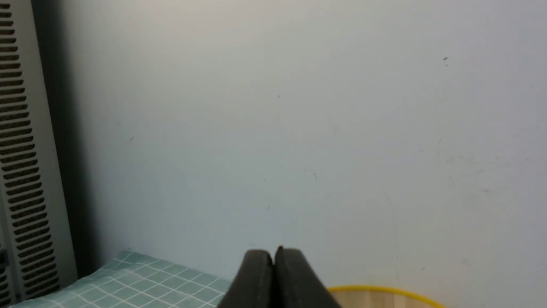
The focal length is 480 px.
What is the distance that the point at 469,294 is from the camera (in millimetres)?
646

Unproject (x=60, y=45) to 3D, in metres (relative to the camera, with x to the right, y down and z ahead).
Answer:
(-0.517, -0.264, 1.162)

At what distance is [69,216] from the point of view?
4.307 ft

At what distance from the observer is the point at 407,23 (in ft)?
2.06

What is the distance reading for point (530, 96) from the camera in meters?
0.56

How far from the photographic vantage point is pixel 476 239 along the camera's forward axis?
0.63 metres

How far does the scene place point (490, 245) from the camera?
0.62 meters

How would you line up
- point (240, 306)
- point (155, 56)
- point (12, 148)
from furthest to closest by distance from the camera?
1. point (12, 148)
2. point (155, 56)
3. point (240, 306)

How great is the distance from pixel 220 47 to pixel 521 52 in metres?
0.47

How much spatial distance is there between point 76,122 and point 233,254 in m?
0.56

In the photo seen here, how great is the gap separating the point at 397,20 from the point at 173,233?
2.108 ft

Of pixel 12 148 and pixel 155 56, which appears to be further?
pixel 12 148

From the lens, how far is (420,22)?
617 millimetres

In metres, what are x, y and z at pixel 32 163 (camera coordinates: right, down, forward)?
(-0.562, 0.022, 1.110)

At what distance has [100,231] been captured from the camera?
1221mm

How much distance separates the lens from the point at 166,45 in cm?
92.3

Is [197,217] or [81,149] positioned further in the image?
[81,149]

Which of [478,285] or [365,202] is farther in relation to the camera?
[365,202]

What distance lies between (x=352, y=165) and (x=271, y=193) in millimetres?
172

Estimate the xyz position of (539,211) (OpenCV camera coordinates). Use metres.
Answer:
(0.310, 0.067, 0.574)

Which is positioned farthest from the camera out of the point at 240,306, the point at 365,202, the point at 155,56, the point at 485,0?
the point at 155,56

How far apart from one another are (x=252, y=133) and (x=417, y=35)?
12.66 inches

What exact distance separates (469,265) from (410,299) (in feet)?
0.34
